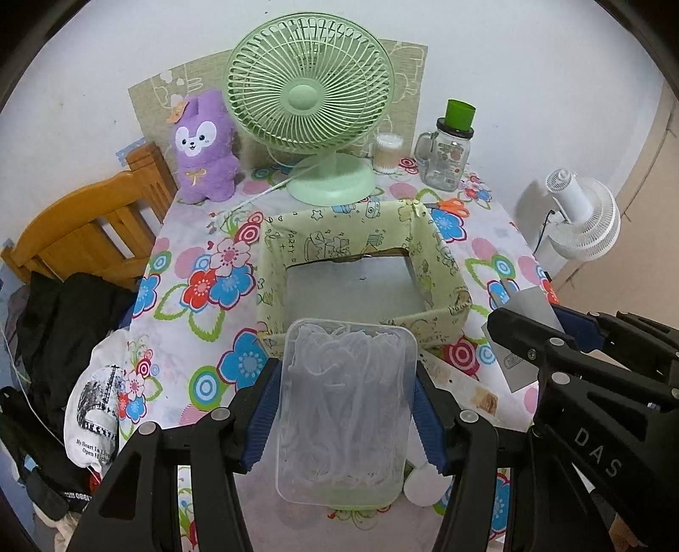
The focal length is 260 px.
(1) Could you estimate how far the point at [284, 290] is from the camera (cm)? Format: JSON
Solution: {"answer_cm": 31.4}
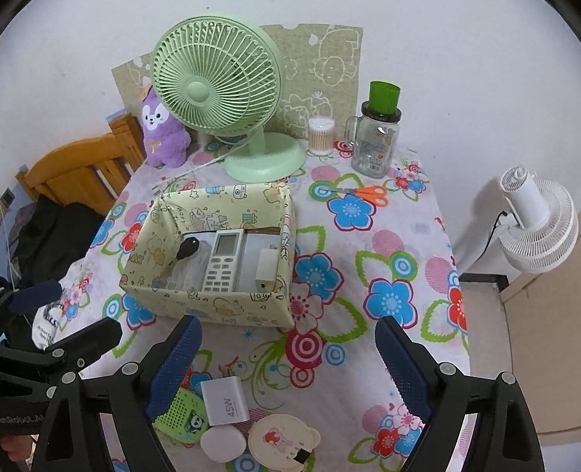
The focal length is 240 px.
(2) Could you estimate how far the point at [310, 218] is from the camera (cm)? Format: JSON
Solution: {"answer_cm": 39.4}
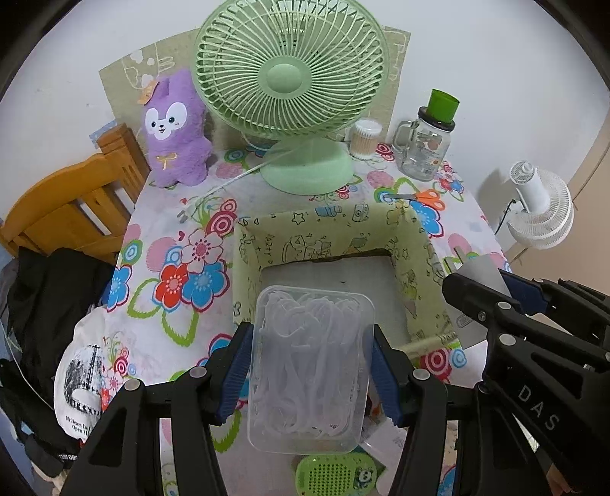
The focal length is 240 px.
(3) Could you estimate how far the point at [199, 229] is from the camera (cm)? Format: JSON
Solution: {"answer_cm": 34.0}
